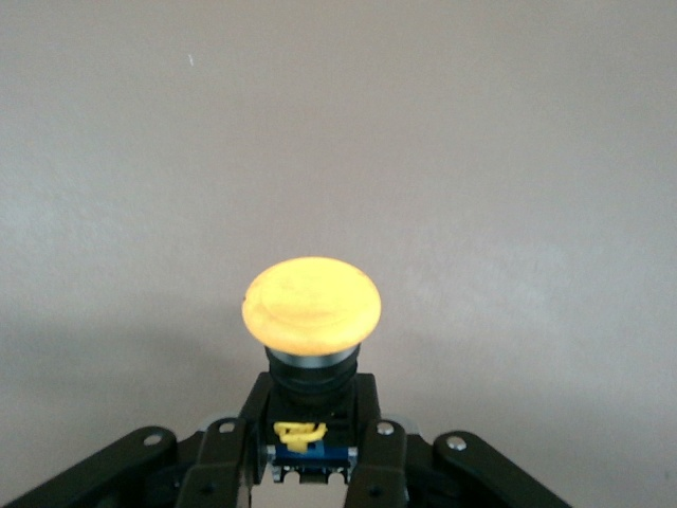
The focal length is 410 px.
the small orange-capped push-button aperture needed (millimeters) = 37
